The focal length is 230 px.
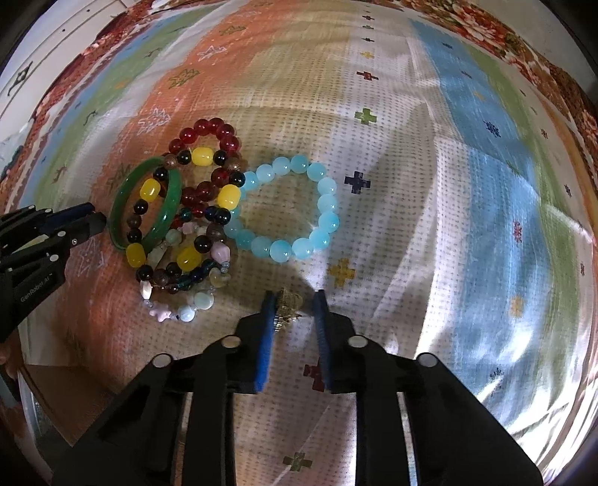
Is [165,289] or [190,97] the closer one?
[165,289]

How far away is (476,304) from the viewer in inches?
4.34

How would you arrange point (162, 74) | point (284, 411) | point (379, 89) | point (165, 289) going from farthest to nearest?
point (162, 74)
point (379, 89)
point (165, 289)
point (284, 411)

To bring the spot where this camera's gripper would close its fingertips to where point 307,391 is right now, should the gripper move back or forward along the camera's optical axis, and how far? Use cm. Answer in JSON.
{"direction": "back", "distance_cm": 2.8}

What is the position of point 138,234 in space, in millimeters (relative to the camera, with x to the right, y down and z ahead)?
(-92, -6, 109)

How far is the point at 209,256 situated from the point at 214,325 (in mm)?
38

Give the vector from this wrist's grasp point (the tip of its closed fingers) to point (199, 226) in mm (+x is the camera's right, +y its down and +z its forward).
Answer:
(-61, -48, 0)

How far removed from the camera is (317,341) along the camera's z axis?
11.0 cm

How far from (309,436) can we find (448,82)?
33.4 cm

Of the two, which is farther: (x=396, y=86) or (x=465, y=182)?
(x=396, y=86)

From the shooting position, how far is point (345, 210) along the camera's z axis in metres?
0.128

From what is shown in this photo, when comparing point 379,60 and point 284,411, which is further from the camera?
point 379,60

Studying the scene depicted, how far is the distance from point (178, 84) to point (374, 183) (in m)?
0.225

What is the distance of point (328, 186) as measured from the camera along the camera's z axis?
13.1 centimetres

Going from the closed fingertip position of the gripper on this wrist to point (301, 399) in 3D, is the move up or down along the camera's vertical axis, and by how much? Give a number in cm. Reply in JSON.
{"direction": "down", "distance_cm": 4.3}

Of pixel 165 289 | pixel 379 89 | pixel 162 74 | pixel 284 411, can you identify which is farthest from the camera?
pixel 162 74

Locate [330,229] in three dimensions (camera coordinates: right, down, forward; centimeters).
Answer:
(1.8, -0.9, 12.4)

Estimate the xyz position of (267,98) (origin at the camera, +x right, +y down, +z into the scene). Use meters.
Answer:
(-0.025, -0.116, 0.155)

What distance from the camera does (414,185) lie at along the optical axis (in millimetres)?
129

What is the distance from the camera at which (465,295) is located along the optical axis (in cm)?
11.3

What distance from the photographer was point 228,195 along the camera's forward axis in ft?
0.388

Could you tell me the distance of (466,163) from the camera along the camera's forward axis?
130mm

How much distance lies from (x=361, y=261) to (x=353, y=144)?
0.078 meters

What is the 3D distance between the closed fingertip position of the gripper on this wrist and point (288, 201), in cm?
6.2

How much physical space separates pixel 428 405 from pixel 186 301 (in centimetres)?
12.5

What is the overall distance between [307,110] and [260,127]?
37mm

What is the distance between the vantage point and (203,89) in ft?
0.551
